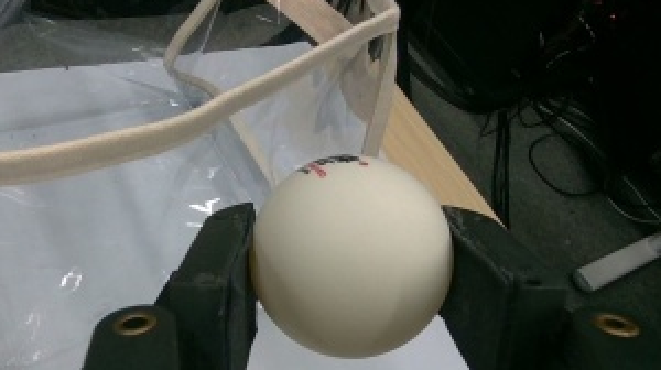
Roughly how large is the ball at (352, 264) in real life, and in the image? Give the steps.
Real size ≈ 3.7 cm
Endpoints: (347, 358), (358, 157)
Size in pixels = √((358 - 347)² + (358 - 157)²) = 201 px
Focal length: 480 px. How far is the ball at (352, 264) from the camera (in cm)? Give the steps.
Depth = focal length × real size / size in pixels = 480 × 3.7 / 201 = 8.8 cm
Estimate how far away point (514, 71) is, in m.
1.50
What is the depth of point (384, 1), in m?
0.23
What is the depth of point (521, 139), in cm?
157.3
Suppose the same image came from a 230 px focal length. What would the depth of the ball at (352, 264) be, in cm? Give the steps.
Depth = focal length × real size / size in pixels = 230 × 3.7 / 201 = 4.2 cm
